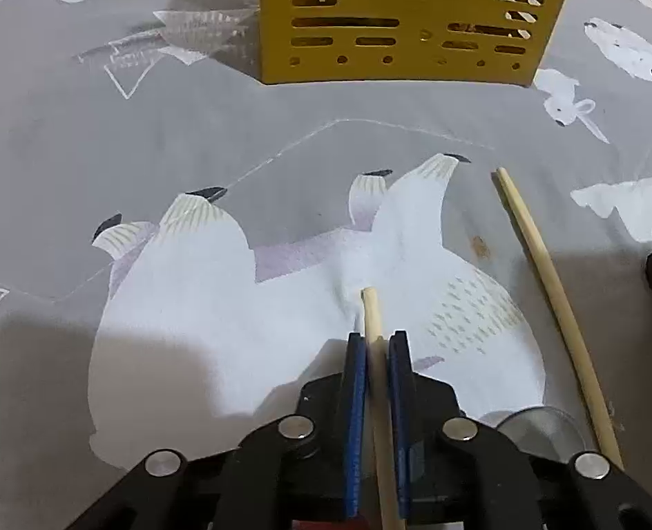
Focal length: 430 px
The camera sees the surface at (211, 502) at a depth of seven centimetres.
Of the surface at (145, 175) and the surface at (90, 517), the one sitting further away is the surface at (145, 175).
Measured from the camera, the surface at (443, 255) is fifteen centimetres away.
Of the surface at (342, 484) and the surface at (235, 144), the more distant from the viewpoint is the surface at (235, 144).
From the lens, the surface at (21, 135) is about seventeen centimetres away.
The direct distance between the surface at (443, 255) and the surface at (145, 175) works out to twelve centimetres.
